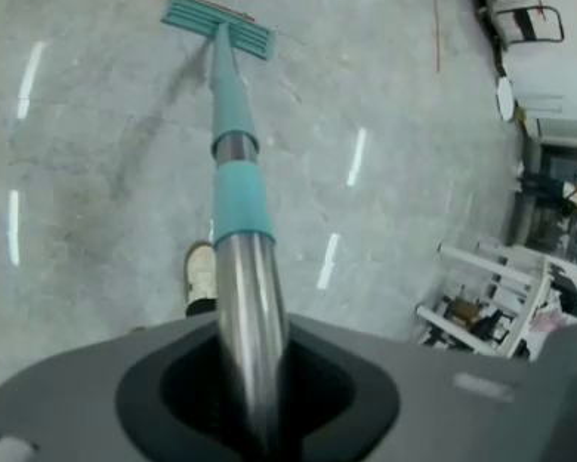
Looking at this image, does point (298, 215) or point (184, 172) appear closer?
point (184, 172)

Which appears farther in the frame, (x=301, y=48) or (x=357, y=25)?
(x=357, y=25)

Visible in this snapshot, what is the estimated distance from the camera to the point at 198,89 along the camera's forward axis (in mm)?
498

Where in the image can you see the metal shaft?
(247, 310)

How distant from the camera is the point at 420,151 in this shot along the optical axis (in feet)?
3.496

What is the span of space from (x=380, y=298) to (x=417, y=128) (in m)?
0.913

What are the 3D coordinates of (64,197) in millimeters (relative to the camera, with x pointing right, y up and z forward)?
(-580, 75, 397)

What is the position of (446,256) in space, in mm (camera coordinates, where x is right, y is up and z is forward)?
(1195, -211, 1582)

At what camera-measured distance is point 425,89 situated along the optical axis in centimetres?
98.5

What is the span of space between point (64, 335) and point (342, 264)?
1.095 metres

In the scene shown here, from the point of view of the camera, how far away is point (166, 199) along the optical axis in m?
0.547

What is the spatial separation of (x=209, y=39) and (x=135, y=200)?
50.8cm

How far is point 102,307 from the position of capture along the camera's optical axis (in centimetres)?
53.3

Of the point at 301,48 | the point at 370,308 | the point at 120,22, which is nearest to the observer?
the point at 120,22

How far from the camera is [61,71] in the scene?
0.290m

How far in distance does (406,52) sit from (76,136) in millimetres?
1378

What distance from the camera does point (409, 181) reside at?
1.067m

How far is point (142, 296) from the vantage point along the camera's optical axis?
0.592 metres
